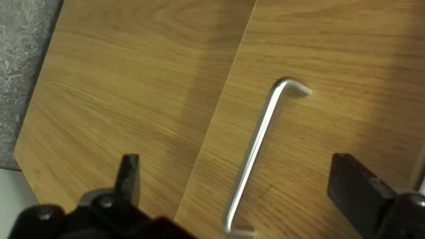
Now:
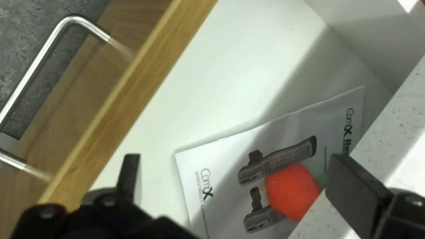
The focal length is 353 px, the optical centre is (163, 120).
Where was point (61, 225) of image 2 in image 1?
on the gripper
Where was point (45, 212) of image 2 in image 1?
on the gripper
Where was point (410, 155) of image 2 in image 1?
out of view
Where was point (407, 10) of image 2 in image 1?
out of view
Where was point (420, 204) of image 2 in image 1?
on the gripper
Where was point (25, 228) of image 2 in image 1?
on the gripper
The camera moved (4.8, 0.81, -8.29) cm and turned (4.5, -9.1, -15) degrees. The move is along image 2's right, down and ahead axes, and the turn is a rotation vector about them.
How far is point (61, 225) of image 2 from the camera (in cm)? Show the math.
Match in image 1: it moves with the camera, so can't triangulate
Estimated depth ≈ 10.5 cm
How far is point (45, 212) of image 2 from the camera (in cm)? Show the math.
Match in image 1: it moves with the camera, so can't triangulate
Estimated depth ≈ 10.7 cm
